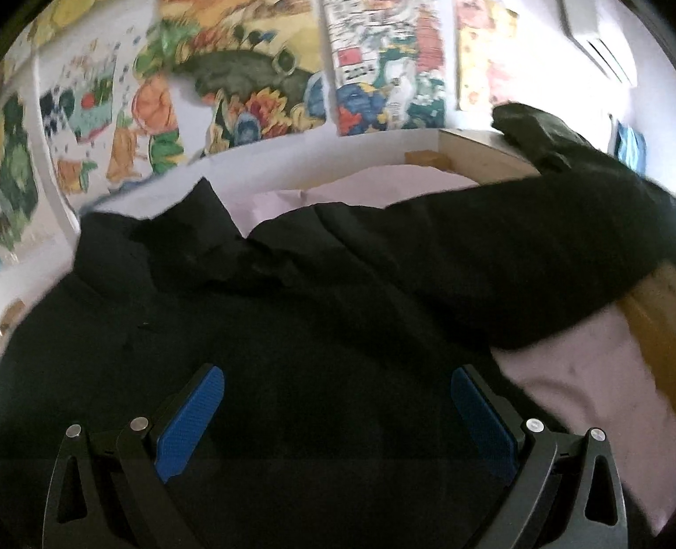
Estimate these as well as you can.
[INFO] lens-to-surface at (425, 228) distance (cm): 24
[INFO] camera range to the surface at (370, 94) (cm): 42
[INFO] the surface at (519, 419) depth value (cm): 6
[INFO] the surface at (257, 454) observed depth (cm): 13
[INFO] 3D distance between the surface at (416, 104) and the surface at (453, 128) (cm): 11
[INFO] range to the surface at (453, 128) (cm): 51
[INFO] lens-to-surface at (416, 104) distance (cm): 46
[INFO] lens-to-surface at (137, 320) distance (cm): 20
